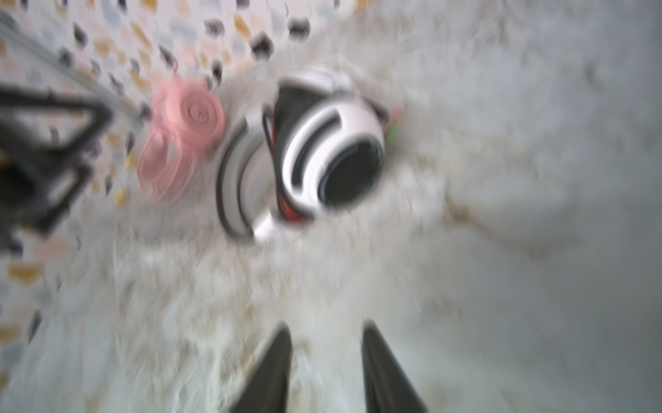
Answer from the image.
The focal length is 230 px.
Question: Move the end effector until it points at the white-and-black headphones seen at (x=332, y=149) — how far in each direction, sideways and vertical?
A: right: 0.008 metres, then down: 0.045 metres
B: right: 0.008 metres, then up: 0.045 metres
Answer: B

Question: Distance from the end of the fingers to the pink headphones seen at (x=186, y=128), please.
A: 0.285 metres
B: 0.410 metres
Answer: B

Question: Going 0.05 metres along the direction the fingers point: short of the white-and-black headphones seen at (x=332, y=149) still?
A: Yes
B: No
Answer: A

